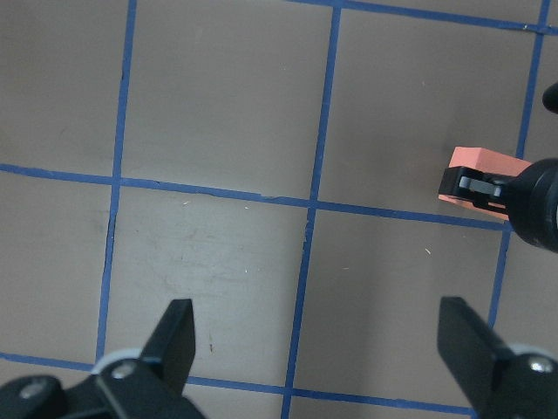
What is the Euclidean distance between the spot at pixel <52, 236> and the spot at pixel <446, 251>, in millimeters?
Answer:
482 millimeters
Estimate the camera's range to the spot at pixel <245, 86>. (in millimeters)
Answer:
484 millimeters
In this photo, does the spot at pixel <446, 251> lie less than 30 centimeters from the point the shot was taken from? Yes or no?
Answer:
no
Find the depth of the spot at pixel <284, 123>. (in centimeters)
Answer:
48.7 centimeters
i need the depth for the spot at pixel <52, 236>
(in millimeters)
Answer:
497 millimeters
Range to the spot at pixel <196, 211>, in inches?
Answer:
19.5 inches
